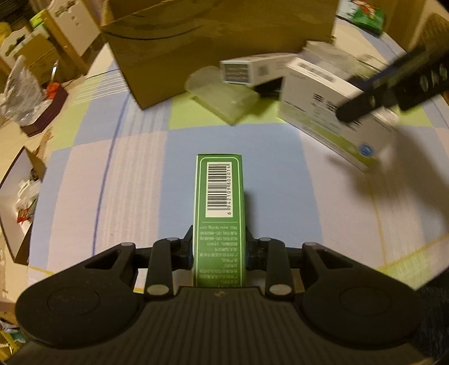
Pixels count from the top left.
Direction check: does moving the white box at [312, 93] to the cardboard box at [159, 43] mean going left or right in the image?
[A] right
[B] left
[B]
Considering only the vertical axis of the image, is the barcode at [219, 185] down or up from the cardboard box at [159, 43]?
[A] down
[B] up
[A]
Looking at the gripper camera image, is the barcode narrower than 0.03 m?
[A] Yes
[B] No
[A]
